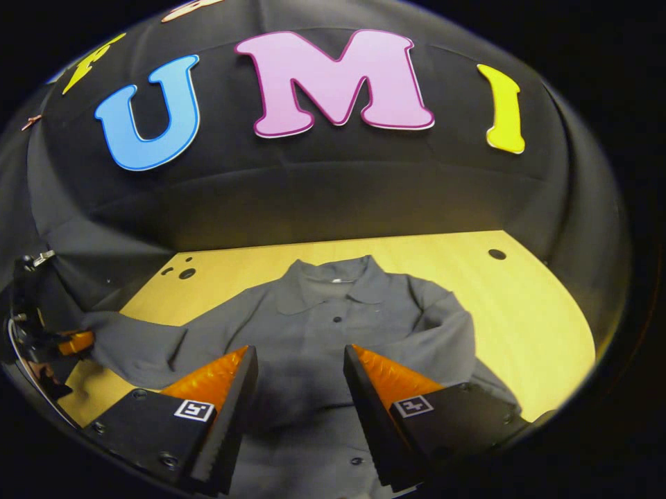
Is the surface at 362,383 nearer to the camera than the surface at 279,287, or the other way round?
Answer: The surface at 362,383
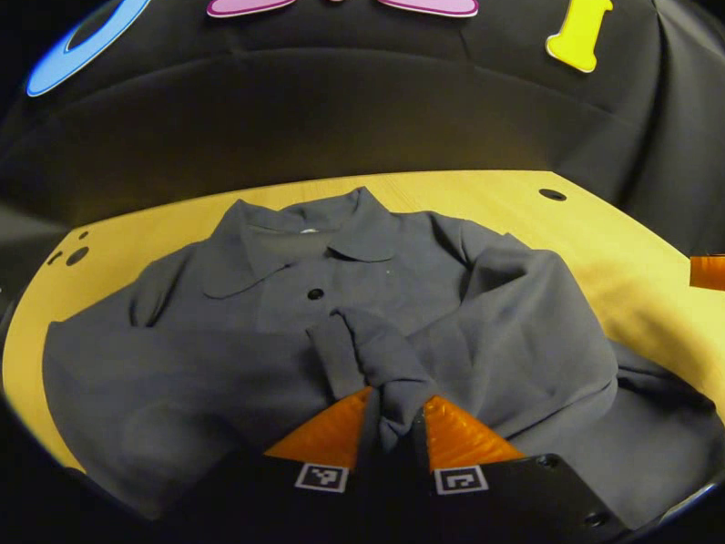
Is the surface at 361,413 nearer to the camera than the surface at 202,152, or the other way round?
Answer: The surface at 361,413
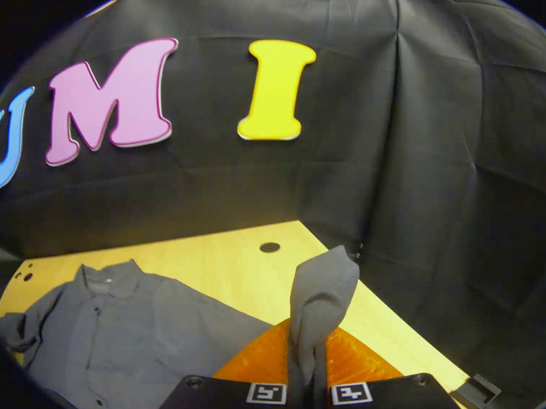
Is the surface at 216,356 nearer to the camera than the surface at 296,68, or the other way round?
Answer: The surface at 216,356
